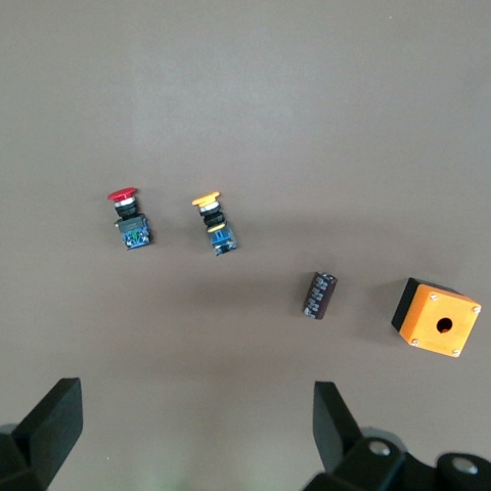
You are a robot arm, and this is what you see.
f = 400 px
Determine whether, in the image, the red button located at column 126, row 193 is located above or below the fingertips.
above

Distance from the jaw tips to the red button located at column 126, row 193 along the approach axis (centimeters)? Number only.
36.8

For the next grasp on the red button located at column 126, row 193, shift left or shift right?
left

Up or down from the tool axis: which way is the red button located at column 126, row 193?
up

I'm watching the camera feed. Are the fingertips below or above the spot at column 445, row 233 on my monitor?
below

